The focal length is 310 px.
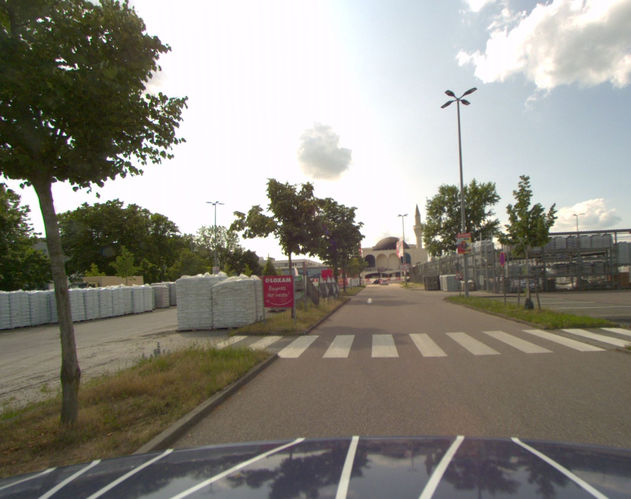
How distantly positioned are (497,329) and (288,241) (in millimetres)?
7515

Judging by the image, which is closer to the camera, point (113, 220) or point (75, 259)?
point (75, 259)

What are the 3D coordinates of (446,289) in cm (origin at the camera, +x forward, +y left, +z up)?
(2934, -1330, -397)

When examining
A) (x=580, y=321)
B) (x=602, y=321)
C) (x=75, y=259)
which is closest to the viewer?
(x=580, y=321)

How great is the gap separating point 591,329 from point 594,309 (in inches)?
250

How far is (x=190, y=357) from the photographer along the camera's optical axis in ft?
19.7

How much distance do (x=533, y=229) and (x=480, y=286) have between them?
1872 cm

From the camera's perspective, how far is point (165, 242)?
7927 centimetres

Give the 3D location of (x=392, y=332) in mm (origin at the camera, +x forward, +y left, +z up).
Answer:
(9064, -2395, -2550)

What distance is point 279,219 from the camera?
11.5 metres

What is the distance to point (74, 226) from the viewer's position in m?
73.5

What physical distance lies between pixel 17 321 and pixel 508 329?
70.7ft

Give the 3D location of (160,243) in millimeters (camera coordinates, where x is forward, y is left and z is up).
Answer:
(80420, 36141, 939)

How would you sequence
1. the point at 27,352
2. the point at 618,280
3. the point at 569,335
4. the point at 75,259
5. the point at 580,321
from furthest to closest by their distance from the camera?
the point at 75,259 > the point at 618,280 > the point at 27,352 > the point at 580,321 > the point at 569,335

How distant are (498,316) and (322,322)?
665cm

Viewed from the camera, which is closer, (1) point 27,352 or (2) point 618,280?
(1) point 27,352

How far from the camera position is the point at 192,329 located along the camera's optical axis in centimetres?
1061

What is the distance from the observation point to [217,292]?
34.8 feet

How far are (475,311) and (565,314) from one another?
3.36 meters

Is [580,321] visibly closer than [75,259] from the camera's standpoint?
Yes

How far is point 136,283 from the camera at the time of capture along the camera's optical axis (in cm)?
4722

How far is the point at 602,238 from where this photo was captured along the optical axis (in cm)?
2182

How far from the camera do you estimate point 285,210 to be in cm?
1080
